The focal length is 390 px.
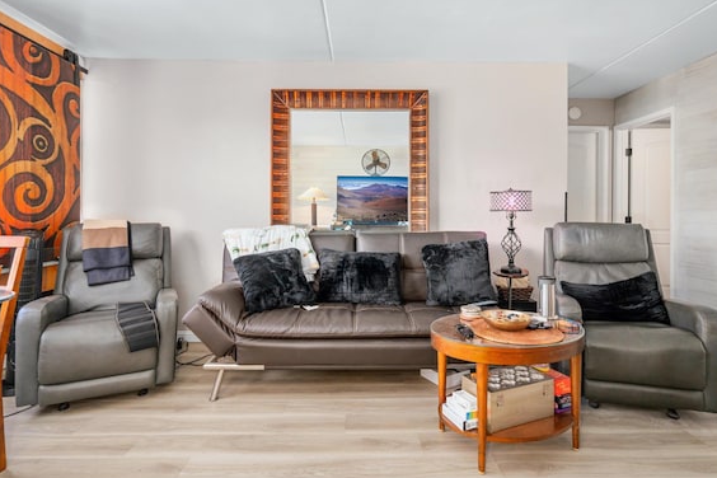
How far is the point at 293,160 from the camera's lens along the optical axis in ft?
10.9

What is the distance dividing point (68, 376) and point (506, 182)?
10.9 feet

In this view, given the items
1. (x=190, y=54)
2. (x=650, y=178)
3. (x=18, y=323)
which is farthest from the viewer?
(x=650, y=178)

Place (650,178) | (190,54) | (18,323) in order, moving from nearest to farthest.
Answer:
1. (18,323)
2. (190,54)
3. (650,178)

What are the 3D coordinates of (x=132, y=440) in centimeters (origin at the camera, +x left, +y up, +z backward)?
(107, -96, -189)

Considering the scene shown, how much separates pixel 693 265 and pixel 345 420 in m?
3.31

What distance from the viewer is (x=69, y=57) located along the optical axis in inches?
120

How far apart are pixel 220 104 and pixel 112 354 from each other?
6.89 feet

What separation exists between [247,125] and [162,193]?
3.01ft

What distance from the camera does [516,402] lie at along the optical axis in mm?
1747

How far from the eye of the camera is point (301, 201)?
3329 mm

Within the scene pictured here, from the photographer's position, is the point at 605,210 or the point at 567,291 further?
the point at 605,210

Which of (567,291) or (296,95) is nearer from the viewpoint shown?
(567,291)

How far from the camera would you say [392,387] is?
2.44 m

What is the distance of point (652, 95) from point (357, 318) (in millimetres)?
3685

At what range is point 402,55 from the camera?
10.4ft

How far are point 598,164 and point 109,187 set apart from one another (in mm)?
4921

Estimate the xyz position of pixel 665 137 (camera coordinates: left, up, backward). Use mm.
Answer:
(-3308, 1089, -4166)

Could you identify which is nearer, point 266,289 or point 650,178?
point 266,289

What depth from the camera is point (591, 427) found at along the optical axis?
77.1 inches

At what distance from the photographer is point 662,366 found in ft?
6.51

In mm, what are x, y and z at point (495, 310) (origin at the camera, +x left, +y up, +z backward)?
(-713, -374, -2035)

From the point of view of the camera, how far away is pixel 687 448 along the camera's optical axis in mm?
1781
